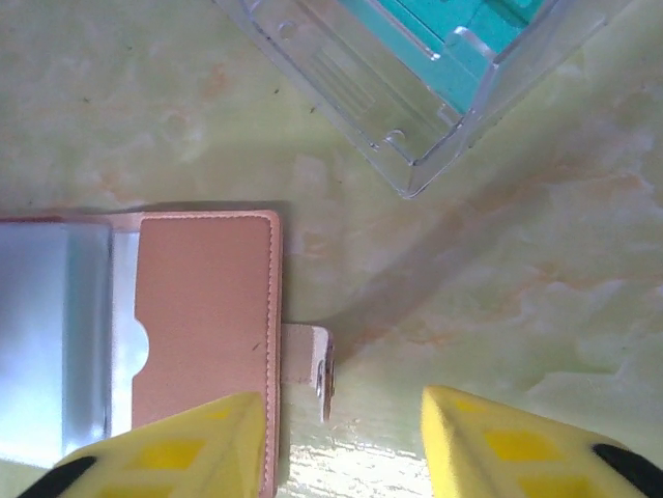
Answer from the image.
Prompt: Estimate how far from the lens point <234, 138> is. (Unit: cm) Roughly is fine. Leave out the unit.
Response: 16

Prompt: For this image, determine the depth of point <454, 295>. (Unit: cm) Roughly is fine. Leave out the unit.
Response: 14

Prompt: More than 8 cm between the camera and point <399, 309>?
Response: yes

